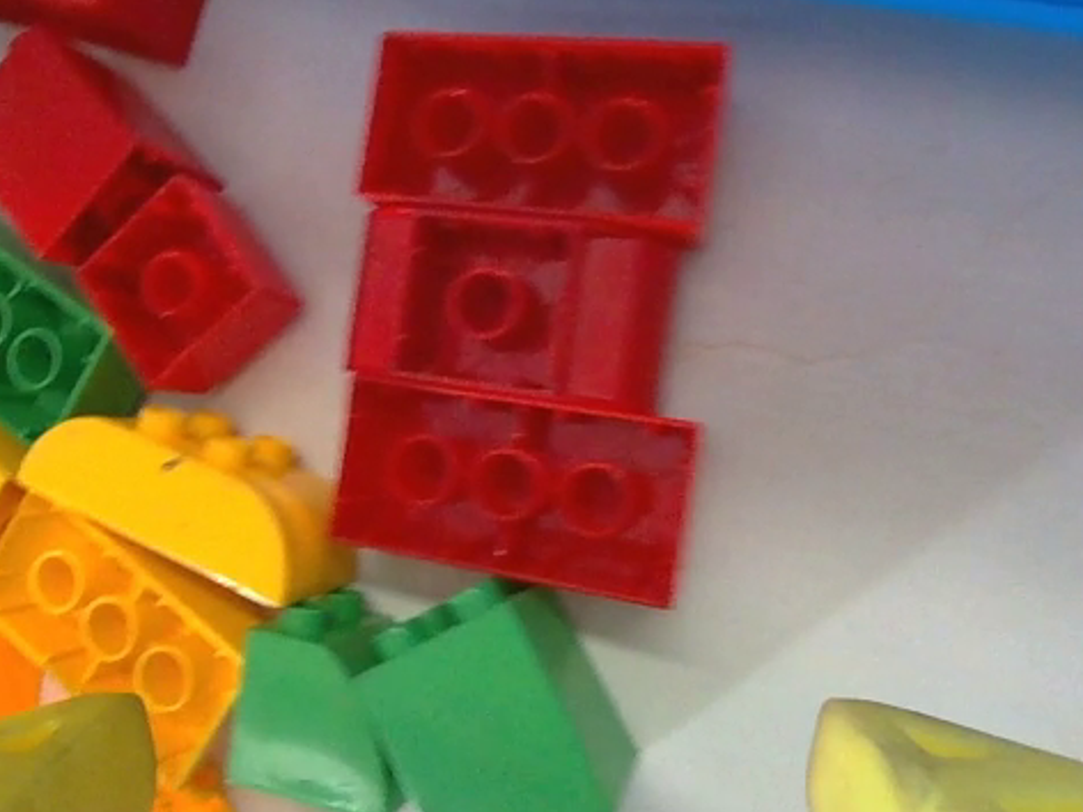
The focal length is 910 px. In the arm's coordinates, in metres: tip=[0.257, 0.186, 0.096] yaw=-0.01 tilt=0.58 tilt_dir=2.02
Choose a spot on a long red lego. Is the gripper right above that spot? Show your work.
Long red lego: at (65, 143)
Where the gripper would land: (602, 611)
Error right in the image ≈ -0.103 m
Error up in the image ≈ 0.092 m
Image right, in the arm's axes = (cos(yaw), sin(yaw)) = (cos(-0.01), sin(-0.01)) = (1.000, -0.010)
Image up, in the arm's axes = (-sin(yaw), cos(yaw)) = (0.010, 1.000)
Move = error right · image right + error up · image up = -0.103 · (1.000, -0.010) + 0.092 · (0.010, 1.000) = (-0.102, 0.093) m
Goal = tip + move = (0.257, 0.186) + (-0.102, 0.093) = (0.155, 0.279) m
Length of the move = √((-0.102)² + 0.093²) = 0.138 m
Lined up (within 0.02 m)? 0.138 ≥ 0.02, so no
